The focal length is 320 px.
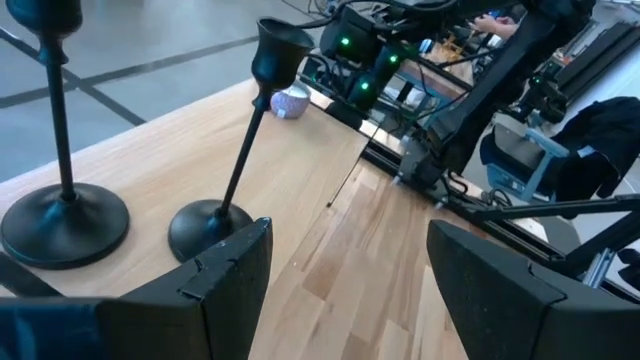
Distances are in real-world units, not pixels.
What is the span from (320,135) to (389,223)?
0.837 feet

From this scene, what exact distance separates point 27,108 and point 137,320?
2.08 metres

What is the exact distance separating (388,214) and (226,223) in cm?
44.0

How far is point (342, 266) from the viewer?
0.49 meters

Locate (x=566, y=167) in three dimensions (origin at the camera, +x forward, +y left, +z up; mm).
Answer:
(2018, -1539, 98)

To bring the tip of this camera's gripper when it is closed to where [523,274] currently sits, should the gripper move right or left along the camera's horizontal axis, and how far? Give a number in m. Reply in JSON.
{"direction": "right", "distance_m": 0.033}

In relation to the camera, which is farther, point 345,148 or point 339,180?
point 345,148

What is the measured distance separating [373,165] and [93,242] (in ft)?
1.99

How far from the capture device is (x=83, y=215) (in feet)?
0.68

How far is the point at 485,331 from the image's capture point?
0.08m

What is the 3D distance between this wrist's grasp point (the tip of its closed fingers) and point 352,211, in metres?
0.49

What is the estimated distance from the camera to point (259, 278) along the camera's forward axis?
0.09 meters

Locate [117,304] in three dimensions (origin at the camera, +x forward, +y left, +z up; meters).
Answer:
(0.038, 0.024, -0.015)

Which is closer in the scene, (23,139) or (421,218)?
(421,218)

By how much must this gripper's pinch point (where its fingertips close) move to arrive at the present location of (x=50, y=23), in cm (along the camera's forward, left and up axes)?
(1.7, 11.7, 8.2)

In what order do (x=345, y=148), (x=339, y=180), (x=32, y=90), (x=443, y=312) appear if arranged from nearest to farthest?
(x=339, y=180) → (x=345, y=148) → (x=443, y=312) → (x=32, y=90)

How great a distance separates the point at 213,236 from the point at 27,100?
195.7 cm

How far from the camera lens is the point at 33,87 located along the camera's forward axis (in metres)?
1.65

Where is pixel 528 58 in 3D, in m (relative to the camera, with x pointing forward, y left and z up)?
(0.542, -0.349, 0.211)

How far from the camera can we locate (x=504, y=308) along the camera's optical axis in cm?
6.9

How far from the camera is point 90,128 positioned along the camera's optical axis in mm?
1597

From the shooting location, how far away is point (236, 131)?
376mm

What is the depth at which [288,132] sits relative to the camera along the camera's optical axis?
0.42 metres

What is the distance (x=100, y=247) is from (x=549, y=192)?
98.80 inches

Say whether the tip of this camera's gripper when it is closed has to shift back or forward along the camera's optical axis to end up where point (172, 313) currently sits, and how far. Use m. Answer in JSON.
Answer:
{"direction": "back", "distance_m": 0.060}

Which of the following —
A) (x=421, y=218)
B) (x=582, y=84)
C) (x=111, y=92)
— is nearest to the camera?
(x=421, y=218)
